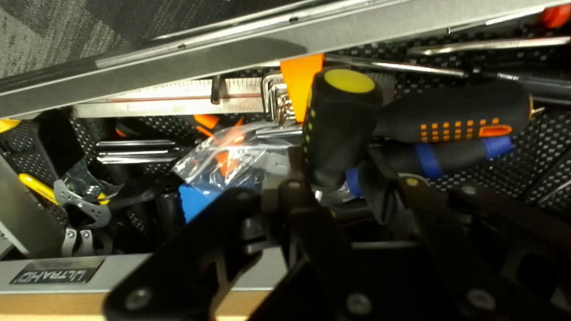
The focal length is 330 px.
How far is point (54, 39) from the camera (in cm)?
110.9
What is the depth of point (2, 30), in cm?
111.8
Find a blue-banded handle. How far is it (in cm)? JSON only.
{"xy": [428, 161], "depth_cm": 21.6}
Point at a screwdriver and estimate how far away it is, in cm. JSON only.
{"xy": [345, 107], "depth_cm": 13.4}
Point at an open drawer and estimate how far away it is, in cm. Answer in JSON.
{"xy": [178, 64], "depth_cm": 19.6}
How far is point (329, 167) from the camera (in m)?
0.16
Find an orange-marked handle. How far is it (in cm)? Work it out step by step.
Position in the image: (459, 116)
Edges: (448, 88), (455, 141)
Span in pixels = sqrt((455 - 448)^2 + (141 - 88)^2) = 53 px
Actual span ≈ 3.4 cm
Distance from the camera = focal length * actual span / span in pixels = 330 * 3.4 / 53 = 21.2 cm
